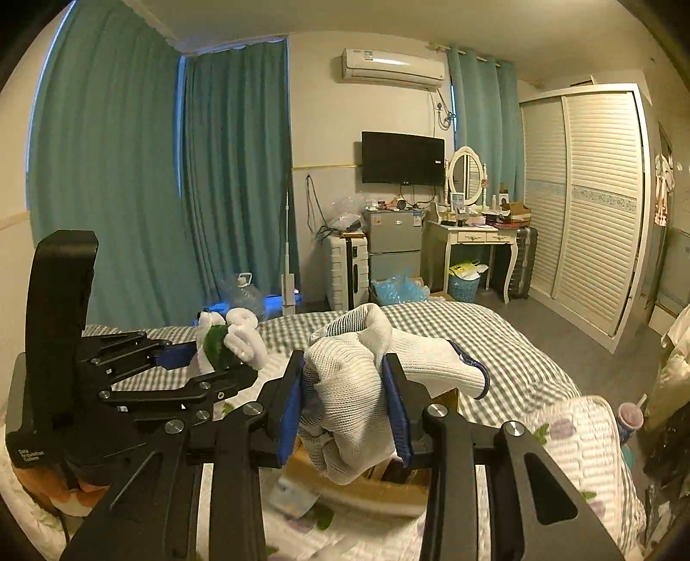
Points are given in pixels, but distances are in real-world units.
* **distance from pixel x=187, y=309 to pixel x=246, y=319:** 2.0 m.
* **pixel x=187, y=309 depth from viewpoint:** 1.8 m.
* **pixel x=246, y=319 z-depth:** 0.2 m.
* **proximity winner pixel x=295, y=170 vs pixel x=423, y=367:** Pixel x=423, y=367.
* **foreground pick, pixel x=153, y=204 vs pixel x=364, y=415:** Pixel x=364, y=415.
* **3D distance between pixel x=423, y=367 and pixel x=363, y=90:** 2.3 m.
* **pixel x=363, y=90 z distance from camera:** 1.7 m.
